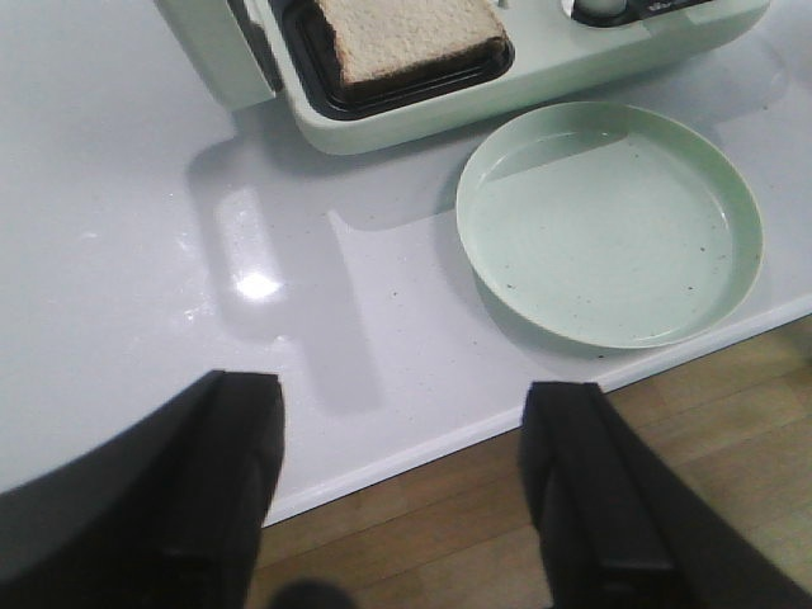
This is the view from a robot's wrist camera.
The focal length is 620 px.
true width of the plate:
0.184 m.
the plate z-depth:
0.402 m.
